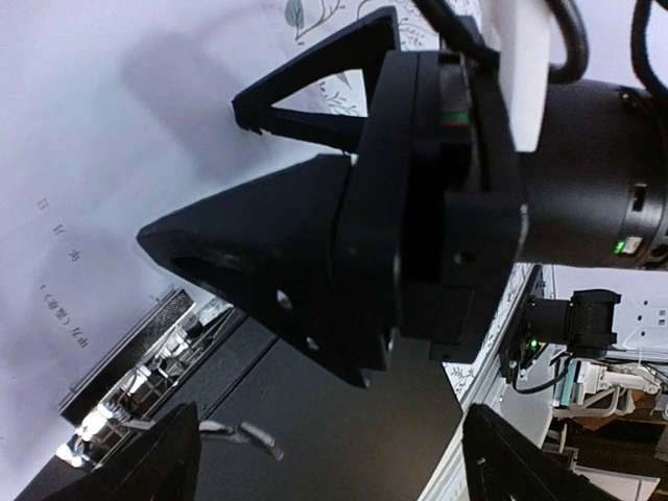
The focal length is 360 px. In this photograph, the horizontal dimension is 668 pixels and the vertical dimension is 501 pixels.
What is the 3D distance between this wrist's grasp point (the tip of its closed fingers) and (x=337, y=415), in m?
0.108

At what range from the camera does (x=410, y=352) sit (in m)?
0.244

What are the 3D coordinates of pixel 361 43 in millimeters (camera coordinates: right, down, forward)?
(11, -73, 114)

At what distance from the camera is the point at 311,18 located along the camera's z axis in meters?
0.184

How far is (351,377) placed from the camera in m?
0.091

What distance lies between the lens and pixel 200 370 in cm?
13.6

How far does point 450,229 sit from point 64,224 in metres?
0.119

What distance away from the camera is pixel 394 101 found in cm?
6.7

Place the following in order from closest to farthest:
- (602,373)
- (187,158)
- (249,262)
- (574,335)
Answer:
(249,262) → (187,158) → (574,335) → (602,373)

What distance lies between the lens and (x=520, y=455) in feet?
0.204

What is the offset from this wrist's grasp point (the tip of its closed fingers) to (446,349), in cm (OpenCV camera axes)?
(2.9, -2.6, -0.9)

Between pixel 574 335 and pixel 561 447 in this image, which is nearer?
pixel 574 335

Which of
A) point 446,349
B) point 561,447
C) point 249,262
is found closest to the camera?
point 249,262

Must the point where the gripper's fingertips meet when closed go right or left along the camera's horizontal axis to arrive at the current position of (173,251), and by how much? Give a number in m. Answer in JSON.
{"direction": "left", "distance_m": 0.043}

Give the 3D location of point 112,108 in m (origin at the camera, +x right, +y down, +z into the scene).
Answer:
(-0.083, -0.052, 0.110)

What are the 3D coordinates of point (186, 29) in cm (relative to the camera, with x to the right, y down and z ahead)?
(-6.5, -9.8, 13.2)

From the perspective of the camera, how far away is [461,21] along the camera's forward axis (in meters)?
0.067

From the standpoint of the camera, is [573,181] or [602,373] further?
[602,373]

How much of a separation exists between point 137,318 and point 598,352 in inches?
18.20

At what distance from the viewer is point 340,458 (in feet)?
0.633

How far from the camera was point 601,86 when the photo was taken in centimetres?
6.8

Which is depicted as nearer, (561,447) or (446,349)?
(446,349)

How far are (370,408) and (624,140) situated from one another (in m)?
0.203

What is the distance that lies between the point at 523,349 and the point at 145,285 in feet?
1.495

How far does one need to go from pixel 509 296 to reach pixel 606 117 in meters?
0.386

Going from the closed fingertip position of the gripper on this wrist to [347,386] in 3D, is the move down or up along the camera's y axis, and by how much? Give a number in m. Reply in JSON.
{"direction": "down", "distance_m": 0.031}

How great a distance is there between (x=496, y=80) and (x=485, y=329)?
5.6cm
